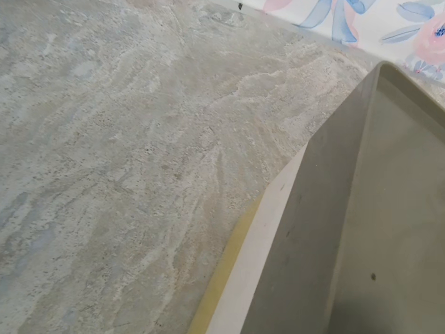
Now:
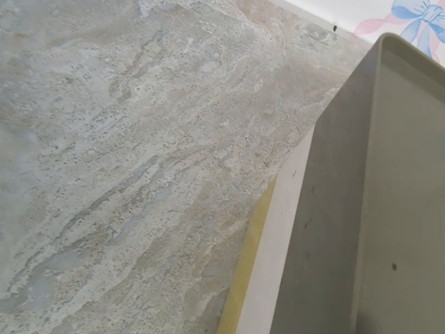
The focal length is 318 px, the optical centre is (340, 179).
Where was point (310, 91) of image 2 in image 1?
[221, 83]
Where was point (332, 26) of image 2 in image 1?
[237, 4]
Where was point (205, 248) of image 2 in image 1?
[113, 293]
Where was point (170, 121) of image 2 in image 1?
[37, 145]
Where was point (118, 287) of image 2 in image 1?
out of view
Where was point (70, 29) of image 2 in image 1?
out of view
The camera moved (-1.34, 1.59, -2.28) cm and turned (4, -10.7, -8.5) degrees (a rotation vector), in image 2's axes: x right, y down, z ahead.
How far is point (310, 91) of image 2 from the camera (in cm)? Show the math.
In image 1: (221, 83)
Lens distortion: small, but non-square pixels can throw off triangulation
Depth ≈ 41.4 cm
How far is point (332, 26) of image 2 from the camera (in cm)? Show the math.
In image 1: (237, 4)
Lens distortion: small, but non-square pixels can throw off triangulation
Depth ≈ 51.3 cm
